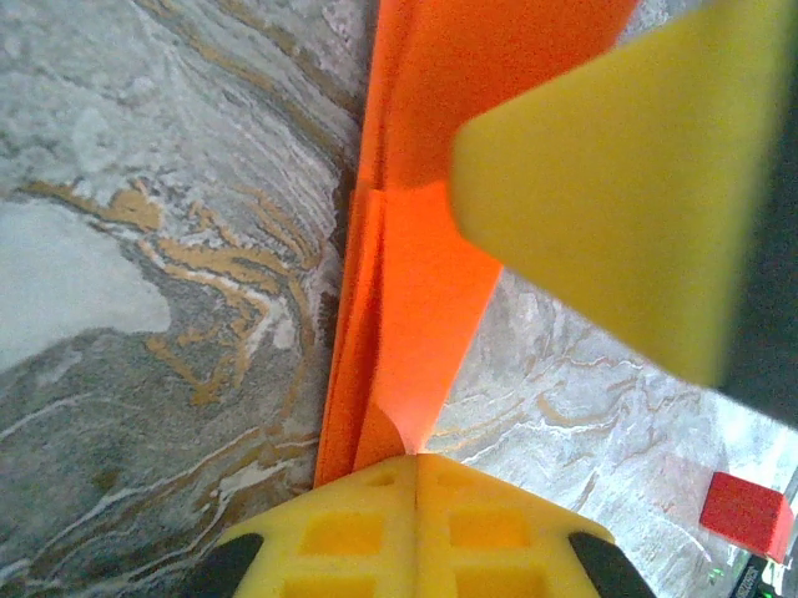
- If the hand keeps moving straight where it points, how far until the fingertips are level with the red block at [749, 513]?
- 0.105 m
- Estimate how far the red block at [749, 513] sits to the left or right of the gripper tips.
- right 0.169 m
